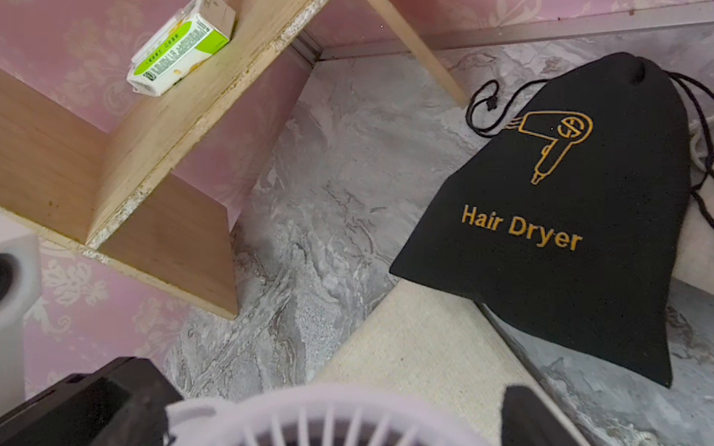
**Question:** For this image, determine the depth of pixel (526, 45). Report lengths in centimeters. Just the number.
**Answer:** 52.3

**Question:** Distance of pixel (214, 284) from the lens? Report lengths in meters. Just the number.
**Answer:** 0.649

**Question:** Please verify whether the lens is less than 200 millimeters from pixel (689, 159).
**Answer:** no

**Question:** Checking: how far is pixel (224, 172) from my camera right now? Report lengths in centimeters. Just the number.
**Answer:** 79.0

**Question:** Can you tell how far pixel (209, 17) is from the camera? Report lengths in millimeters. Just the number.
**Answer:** 470

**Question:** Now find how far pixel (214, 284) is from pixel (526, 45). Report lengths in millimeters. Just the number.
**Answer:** 468

